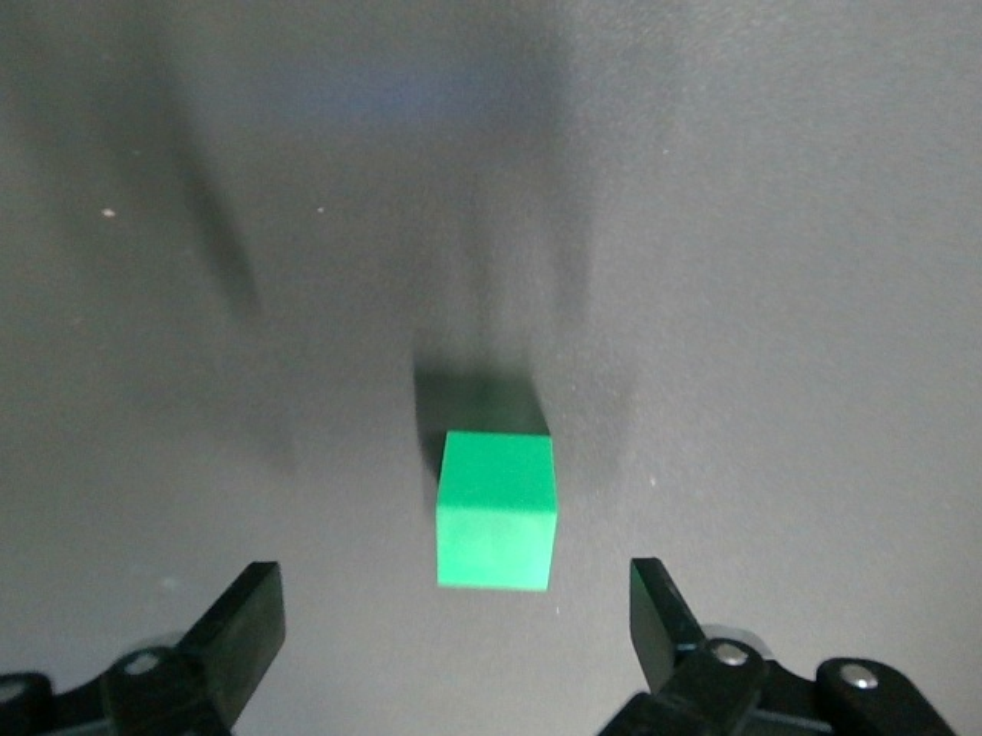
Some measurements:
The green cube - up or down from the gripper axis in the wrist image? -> up
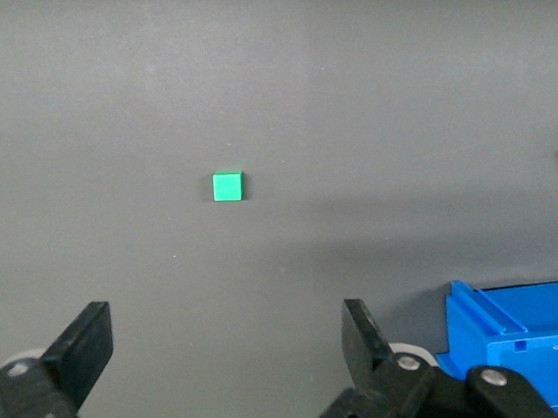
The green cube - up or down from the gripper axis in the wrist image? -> up
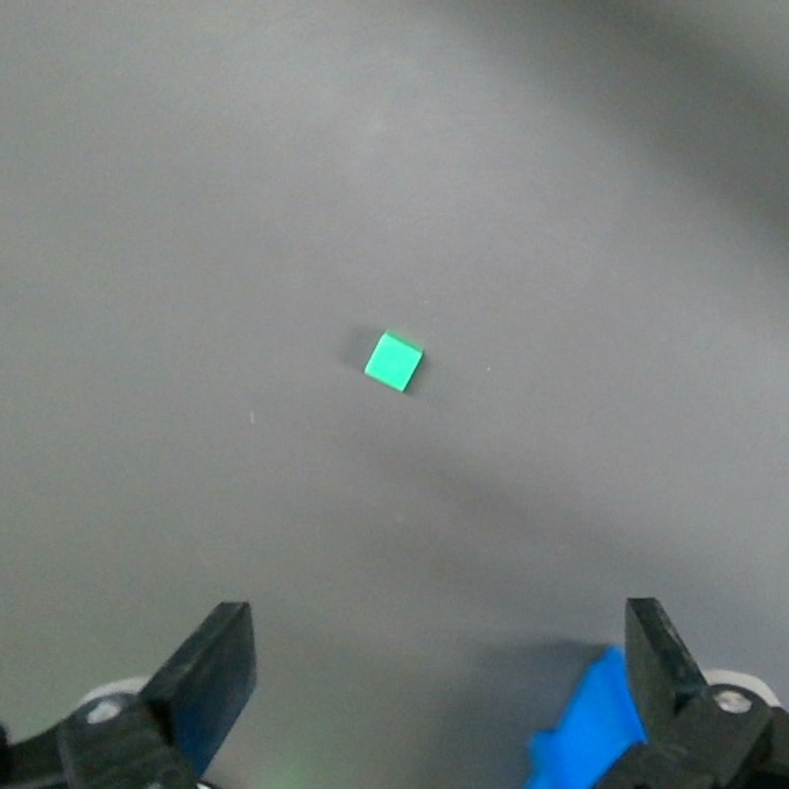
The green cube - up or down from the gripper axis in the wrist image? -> up
